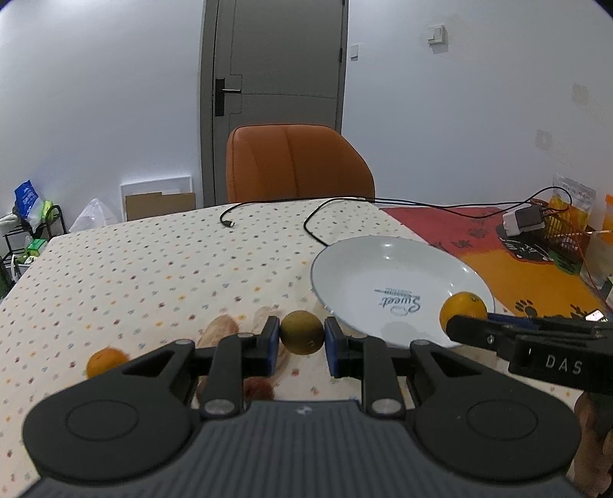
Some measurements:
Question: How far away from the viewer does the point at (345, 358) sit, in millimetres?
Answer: 101 millimetres

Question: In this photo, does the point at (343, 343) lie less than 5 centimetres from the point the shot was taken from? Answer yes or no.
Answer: no

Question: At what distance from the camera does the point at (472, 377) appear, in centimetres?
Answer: 6.4 centimetres

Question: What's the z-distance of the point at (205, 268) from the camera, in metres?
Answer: 0.360 metres

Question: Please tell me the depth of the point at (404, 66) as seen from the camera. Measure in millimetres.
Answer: 1067 millimetres

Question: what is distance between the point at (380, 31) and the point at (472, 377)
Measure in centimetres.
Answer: 168.0 centimetres

